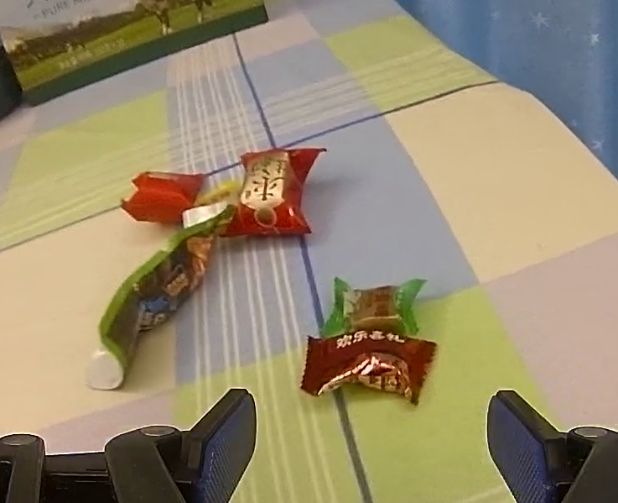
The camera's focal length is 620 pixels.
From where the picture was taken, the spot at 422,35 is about 51 cm away.
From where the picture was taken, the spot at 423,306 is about 28 cm away.
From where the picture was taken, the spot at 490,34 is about 81 cm away.
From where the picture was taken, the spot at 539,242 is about 29 cm away.
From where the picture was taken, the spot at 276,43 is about 57 cm away.
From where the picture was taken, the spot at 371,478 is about 22 cm away.
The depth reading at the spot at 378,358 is 25 cm.
